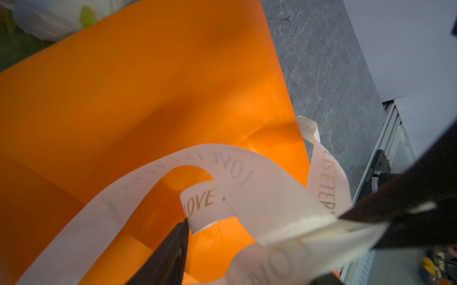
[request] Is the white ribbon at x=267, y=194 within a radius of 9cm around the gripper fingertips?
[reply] yes
